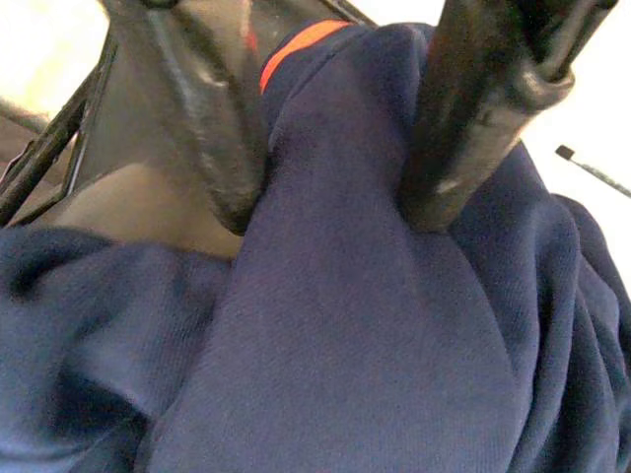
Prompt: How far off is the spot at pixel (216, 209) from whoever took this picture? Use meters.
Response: 0.084 m

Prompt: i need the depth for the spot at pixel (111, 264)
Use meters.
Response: 0.075 m

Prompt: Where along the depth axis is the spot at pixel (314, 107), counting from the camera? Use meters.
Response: 0.097 m

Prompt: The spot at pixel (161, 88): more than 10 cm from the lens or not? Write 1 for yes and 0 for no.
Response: 0

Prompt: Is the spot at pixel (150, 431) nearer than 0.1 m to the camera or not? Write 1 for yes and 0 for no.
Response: 1

